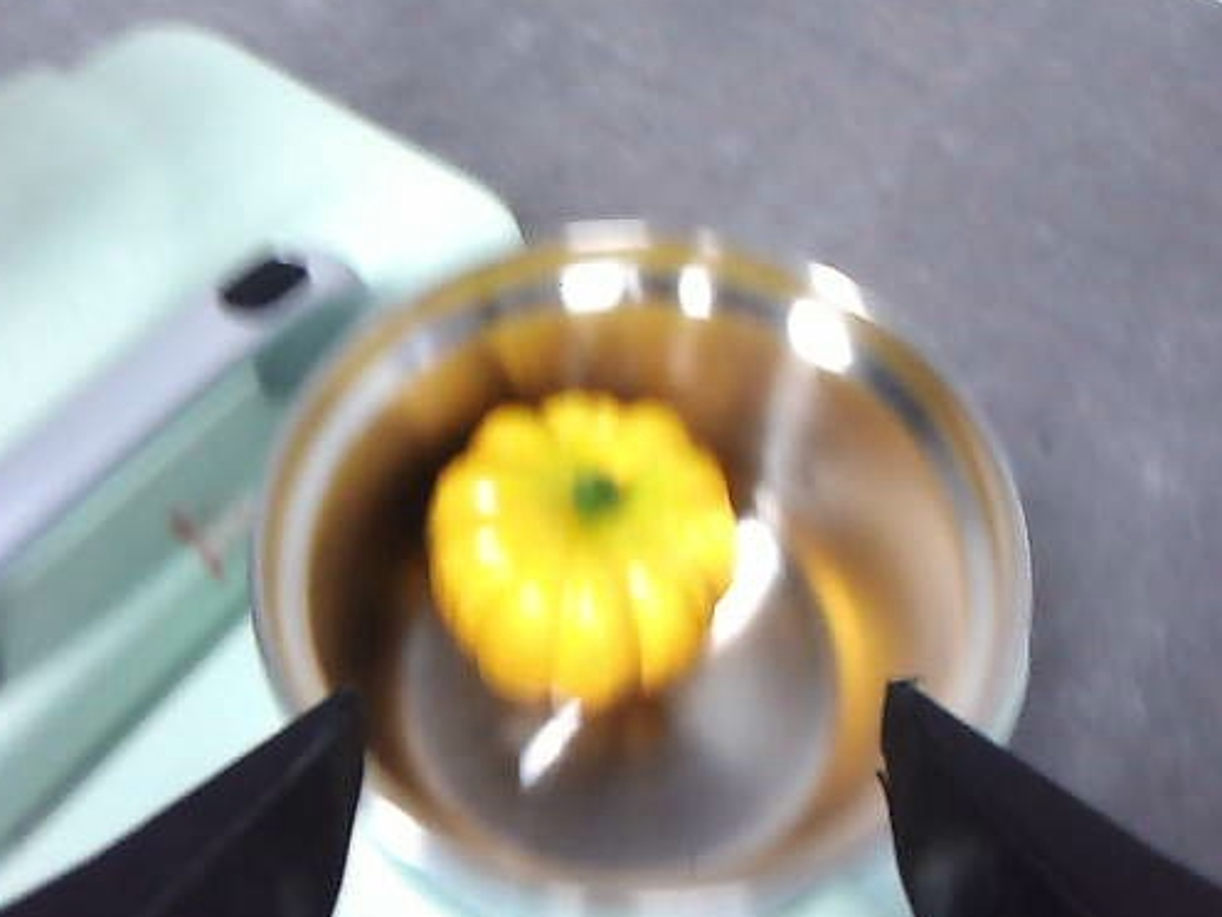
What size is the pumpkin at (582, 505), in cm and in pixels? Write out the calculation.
True size ≈ 7.8 cm
Edge pixels: (582, 393), (582, 703)
Size in the image = 703 − 393 = 310 px
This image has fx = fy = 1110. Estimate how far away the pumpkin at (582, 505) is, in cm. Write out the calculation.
Depth = focal length × true size / size in the image = 1110 × 7.8 / 310 = 27.9 cm
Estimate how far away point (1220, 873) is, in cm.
33.4
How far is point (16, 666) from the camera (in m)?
0.25
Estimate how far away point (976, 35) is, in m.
0.53
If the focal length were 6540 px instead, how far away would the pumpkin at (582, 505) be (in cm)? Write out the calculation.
Depth = focal length × true size / size in the image = 6540 × 7.8 / 310 = 164.6 cm
